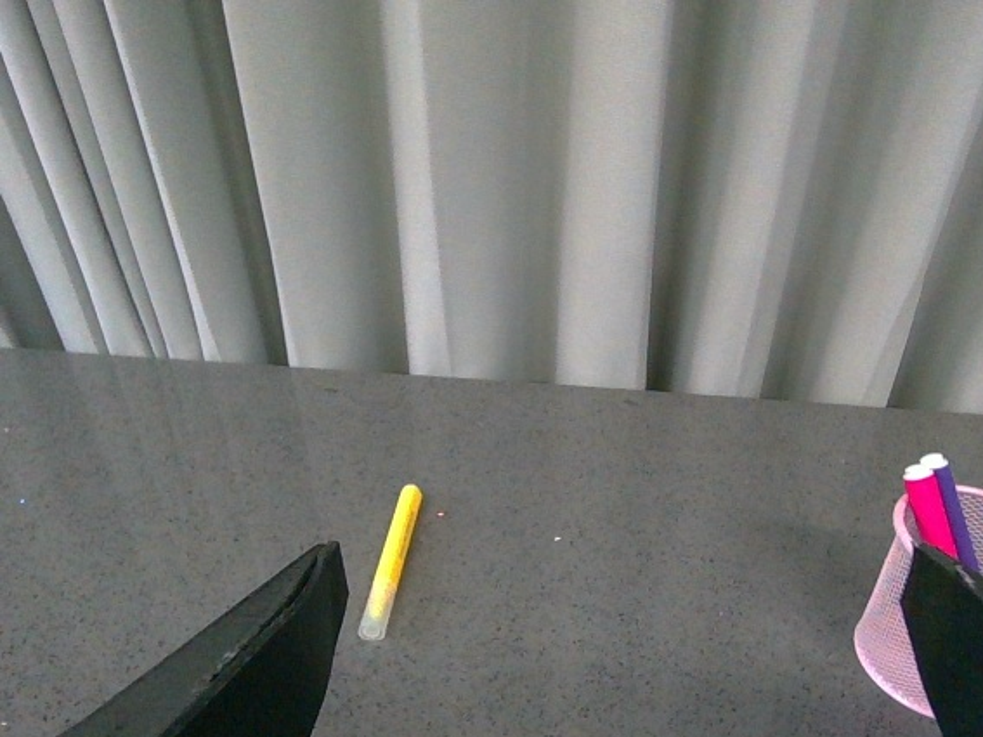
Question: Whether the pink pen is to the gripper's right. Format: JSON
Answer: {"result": true}

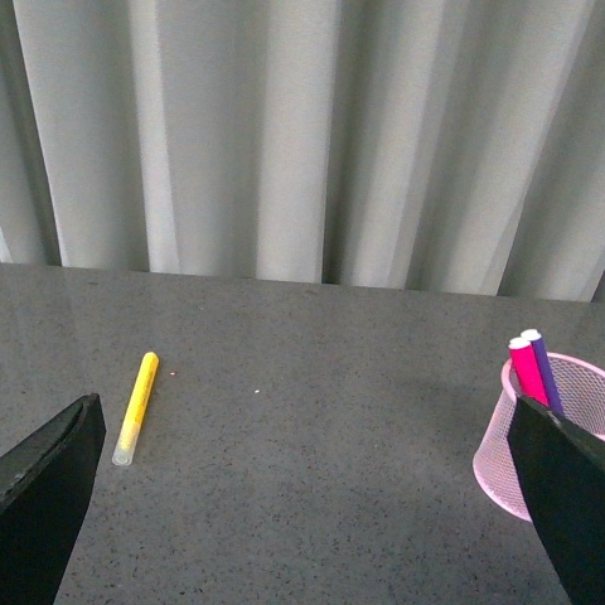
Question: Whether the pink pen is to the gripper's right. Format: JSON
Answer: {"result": true}

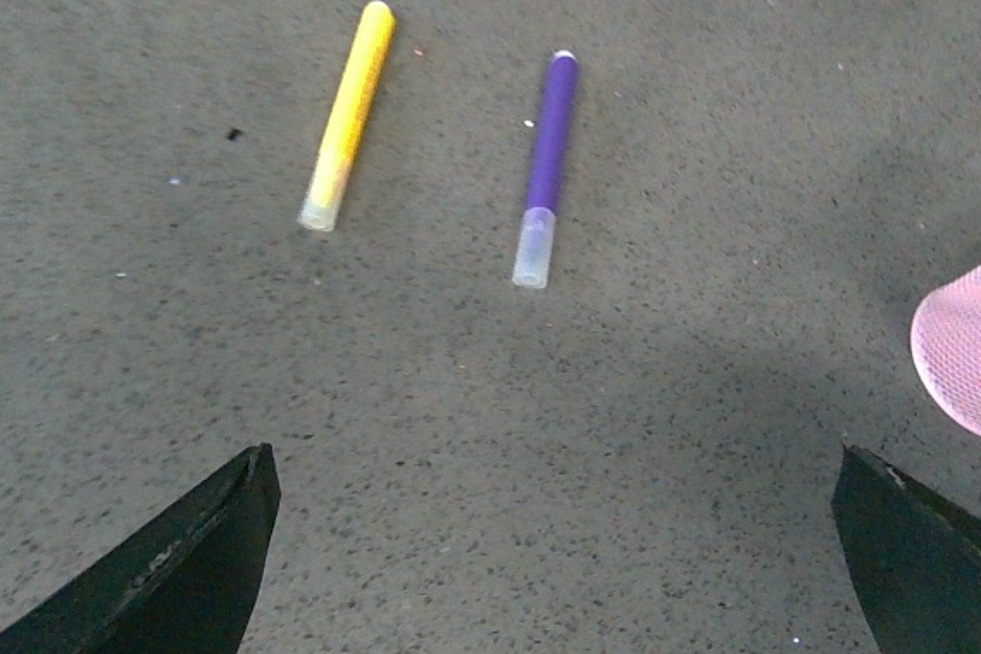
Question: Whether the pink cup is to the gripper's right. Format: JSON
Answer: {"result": true}

